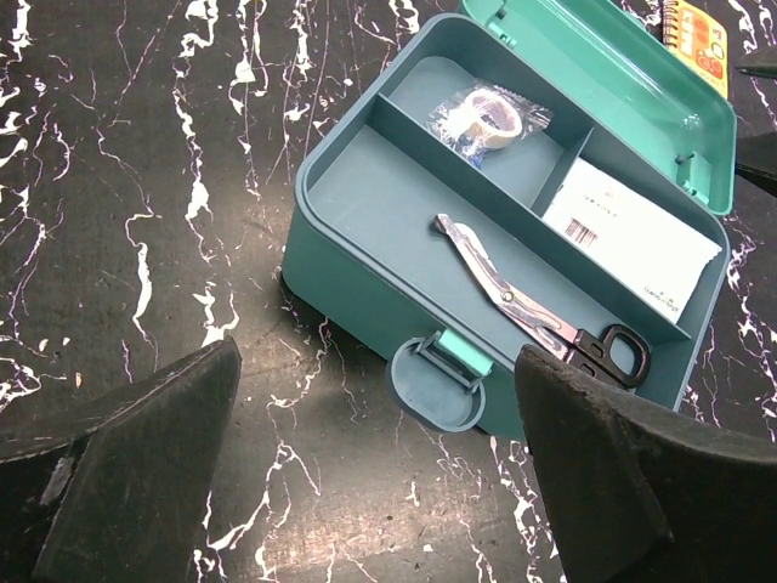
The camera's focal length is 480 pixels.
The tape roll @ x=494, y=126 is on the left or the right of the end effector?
Right
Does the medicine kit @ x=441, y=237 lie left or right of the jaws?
Right
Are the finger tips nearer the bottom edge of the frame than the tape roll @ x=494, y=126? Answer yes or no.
Yes
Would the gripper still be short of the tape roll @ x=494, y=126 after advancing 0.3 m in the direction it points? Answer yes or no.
No
